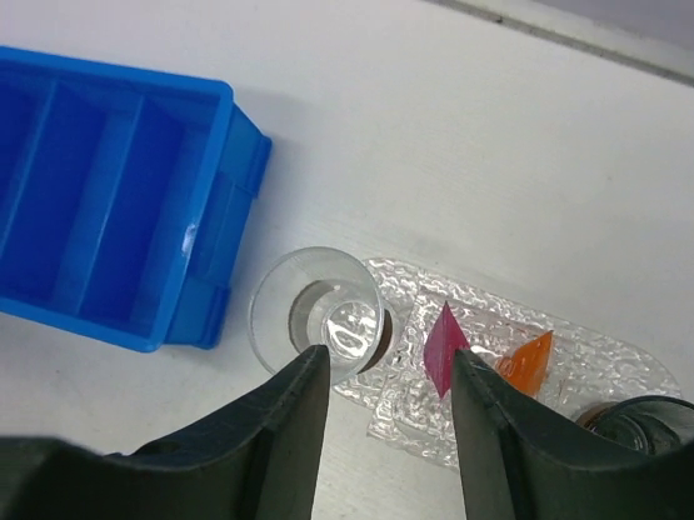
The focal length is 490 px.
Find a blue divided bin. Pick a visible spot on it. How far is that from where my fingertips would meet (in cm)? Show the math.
Where the fingertips would meet: pixel (387, 360), depth ≈ 14.9 cm
Blue divided bin: pixel (131, 168), depth ≈ 38.7 cm
Ahead = object depth - fingertip depth = 38.7 - 14.9 = 23.8 cm
Right of the fingertips ≈ -20.8 cm
Down from the fingertips ≈ -12.2 cm
Straight-line distance = √(ahead² + right² + down²) = √(23.8² + (-20.8)² + (-12.2)²) = 33.9 cm
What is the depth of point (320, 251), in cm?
29.2
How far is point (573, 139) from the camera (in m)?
0.39
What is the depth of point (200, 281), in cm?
36.5
